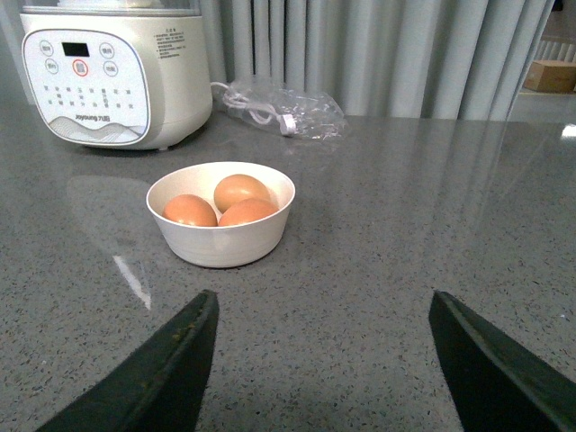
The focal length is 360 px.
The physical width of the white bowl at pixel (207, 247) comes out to 3.8 in.
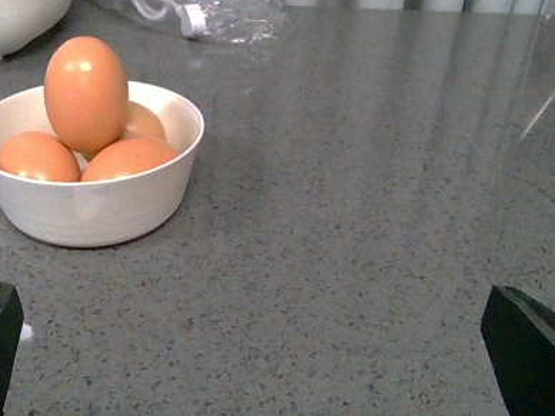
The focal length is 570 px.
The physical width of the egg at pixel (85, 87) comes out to 1.6 in.
